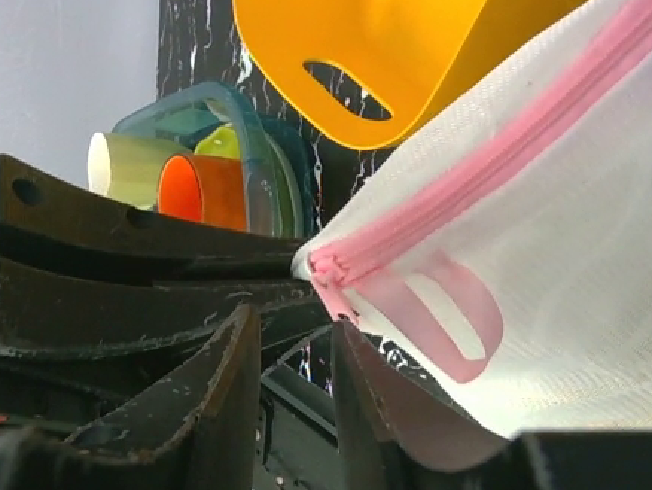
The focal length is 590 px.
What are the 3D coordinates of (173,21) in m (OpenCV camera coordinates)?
(-0.195, -0.285, 0.735)

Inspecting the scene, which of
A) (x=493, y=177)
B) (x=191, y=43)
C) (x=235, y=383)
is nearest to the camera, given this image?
(x=235, y=383)

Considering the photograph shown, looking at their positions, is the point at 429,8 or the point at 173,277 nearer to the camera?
the point at 173,277

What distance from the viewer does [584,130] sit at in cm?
14.2

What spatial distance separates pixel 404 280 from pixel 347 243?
0.018 meters

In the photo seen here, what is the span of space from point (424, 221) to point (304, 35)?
0.290 m

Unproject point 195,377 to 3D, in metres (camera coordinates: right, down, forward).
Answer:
(-0.022, 0.023, 0.098)

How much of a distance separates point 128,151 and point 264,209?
253 millimetres

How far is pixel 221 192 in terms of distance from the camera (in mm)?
486

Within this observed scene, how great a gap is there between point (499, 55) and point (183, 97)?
0.347 meters

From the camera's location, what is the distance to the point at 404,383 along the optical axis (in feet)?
0.318

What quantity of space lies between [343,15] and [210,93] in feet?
0.447

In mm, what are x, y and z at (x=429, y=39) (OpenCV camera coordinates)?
(71, -142, 409)

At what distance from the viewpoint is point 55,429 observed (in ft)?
0.460

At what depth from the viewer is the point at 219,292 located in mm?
163

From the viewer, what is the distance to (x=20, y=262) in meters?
0.130

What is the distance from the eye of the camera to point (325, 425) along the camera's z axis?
21.18 inches

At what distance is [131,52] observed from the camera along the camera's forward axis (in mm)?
809

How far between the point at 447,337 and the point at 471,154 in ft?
0.161

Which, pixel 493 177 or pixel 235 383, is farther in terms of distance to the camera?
pixel 493 177

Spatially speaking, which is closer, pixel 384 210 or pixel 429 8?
pixel 384 210

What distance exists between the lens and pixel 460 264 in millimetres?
153

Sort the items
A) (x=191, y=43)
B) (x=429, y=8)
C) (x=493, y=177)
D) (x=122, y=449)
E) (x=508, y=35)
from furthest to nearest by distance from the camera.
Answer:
(x=191, y=43) → (x=429, y=8) → (x=508, y=35) → (x=493, y=177) → (x=122, y=449)
